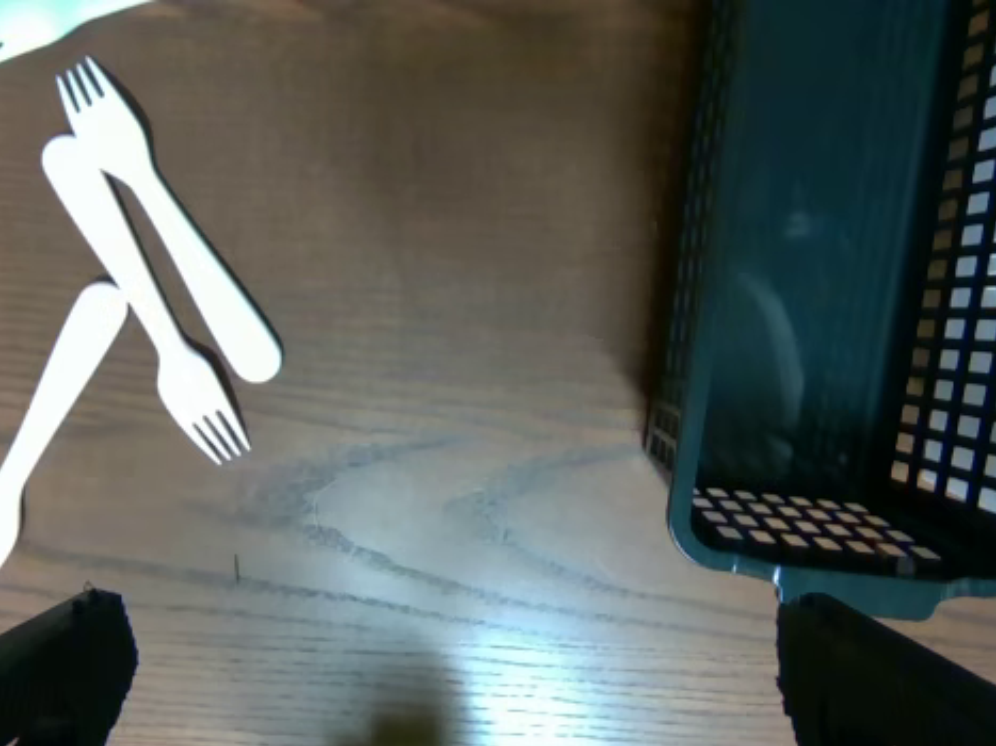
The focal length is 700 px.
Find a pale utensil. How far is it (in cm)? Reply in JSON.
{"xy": [105, 124], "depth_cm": 30.3}
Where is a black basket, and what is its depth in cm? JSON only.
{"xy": [905, 180], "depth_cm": 30.1}
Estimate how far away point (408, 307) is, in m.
0.311
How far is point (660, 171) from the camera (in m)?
0.304
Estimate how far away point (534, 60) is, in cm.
30.0
